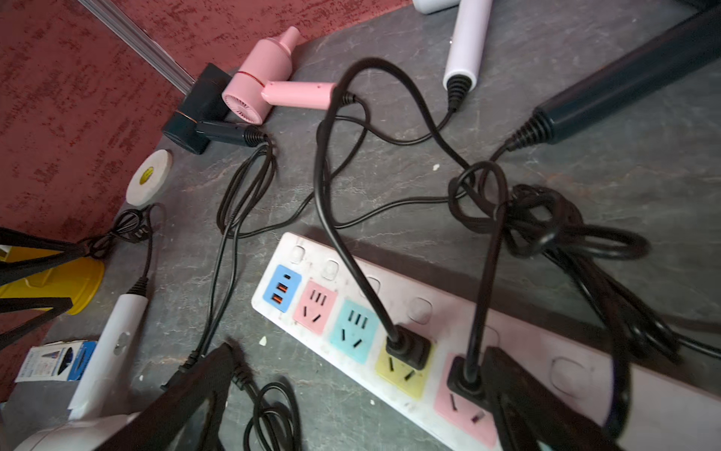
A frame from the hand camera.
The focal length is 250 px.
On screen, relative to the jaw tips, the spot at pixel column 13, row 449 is lower.
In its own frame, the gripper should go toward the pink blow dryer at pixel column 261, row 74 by 149 mm left and 103 mm up.
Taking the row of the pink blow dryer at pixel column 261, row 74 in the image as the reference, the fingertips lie below it.
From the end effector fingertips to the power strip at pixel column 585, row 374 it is 126 mm.
